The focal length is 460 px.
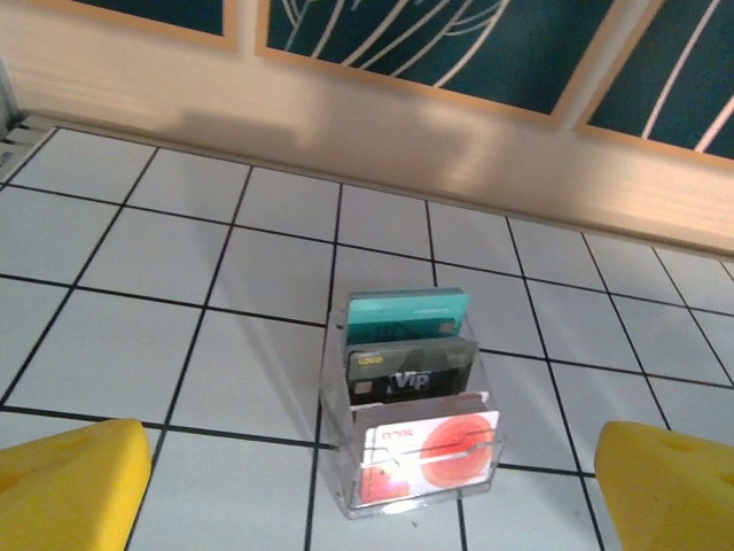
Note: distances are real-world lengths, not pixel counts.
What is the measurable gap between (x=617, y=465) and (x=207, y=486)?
255 mm

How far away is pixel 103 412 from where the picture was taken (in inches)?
11.43

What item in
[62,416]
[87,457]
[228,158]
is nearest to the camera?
[87,457]

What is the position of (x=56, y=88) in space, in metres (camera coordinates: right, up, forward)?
(-0.326, 0.200, 0.475)

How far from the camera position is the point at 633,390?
1.322 ft

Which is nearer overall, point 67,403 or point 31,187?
point 67,403

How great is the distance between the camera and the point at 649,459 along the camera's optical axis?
7.7 cm

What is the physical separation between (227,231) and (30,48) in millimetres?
277

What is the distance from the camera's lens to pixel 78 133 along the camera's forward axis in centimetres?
46.7

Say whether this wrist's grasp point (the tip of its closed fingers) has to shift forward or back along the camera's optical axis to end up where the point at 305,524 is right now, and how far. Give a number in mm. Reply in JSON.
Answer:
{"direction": "forward", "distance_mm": 180}

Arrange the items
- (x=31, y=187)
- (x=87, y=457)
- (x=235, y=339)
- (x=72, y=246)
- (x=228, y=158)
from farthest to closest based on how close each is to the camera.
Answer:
(x=228, y=158) > (x=31, y=187) > (x=72, y=246) > (x=235, y=339) > (x=87, y=457)

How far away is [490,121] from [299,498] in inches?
16.35

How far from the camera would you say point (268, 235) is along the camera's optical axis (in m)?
0.430

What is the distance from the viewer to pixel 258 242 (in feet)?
1.383

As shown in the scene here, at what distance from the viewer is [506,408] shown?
362mm

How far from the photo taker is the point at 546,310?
0.447 m

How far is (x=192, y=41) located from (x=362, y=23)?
168 millimetres

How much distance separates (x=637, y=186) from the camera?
1.805 feet

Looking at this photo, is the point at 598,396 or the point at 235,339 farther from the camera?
the point at 598,396

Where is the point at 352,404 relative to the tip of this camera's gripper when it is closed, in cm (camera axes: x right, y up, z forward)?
(-0.9, -4.8, 20.3)

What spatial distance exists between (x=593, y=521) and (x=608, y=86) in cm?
40.8

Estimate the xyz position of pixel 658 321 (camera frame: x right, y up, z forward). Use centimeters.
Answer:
(31.0, -4.6, 47.4)

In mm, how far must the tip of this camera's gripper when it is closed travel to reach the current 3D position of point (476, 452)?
224

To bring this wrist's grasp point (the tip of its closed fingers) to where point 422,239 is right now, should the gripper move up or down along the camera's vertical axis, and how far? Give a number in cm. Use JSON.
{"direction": "up", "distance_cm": 7.5}

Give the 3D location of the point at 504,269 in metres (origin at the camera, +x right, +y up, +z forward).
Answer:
(0.146, 0.009, 0.474)

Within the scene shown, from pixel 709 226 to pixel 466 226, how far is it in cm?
35.0
